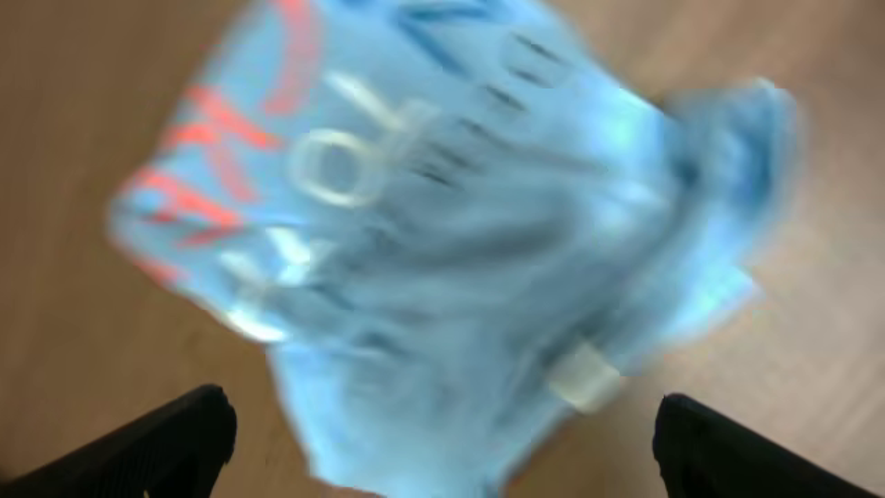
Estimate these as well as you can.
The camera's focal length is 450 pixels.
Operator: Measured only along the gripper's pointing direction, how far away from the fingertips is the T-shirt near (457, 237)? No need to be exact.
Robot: approx. 12 centimeters
